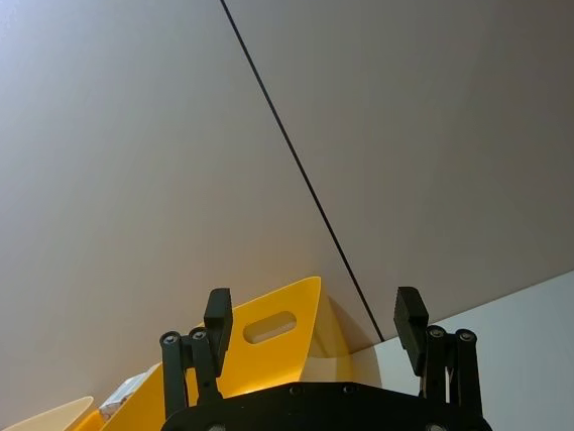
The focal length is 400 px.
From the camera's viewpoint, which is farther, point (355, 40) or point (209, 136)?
point (209, 136)

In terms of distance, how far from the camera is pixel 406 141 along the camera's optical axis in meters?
0.481

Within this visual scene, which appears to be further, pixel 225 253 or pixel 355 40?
pixel 225 253

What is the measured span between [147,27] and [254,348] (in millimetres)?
448

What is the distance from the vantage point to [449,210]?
48.5 centimetres

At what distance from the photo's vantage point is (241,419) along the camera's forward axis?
11.2cm

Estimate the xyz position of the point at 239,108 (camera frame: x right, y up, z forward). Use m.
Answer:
(-0.060, 0.136, 0.507)

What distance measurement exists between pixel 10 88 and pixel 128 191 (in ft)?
0.728

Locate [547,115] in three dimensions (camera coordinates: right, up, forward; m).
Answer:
(0.298, 0.115, 0.449)

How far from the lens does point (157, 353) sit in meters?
0.584

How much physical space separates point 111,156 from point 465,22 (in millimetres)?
476

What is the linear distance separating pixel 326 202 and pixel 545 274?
0.925 ft

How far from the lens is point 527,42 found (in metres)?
0.441

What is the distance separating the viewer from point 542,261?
0.476 m

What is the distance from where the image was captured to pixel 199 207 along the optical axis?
53.8 centimetres

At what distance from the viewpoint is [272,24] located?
483mm

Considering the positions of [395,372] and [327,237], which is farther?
[327,237]
